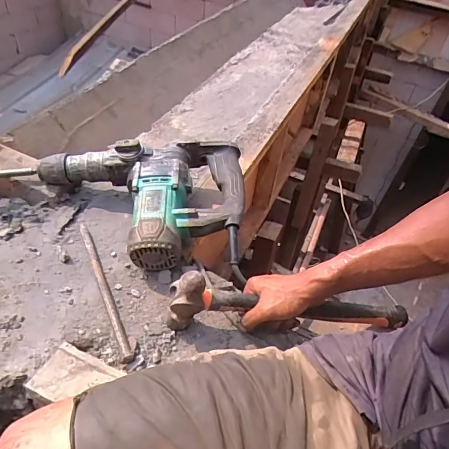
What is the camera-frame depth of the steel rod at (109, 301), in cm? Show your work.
Edges: (84, 224), (129, 362)
Actual span across the view ≈ 22.4 cm
Span in pixels = √((129 - 84)² + (362 - 224)²) = 145 px
Focal length ≈ 390 px
Distance = focal length × actual span / span in pixels = 390 × 22.4 / 145 = 60.2 cm
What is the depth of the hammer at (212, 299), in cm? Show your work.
Edges: (168, 309), (401, 307)
Actual span across the view ≈ 33.6 cm
Span in pixels = √((401 - 168)² + (309 - 307)²) = 233 px
Distance = focal length × actual span / span in pixels = 390 × 33.6 / 233 = 56.2 cm
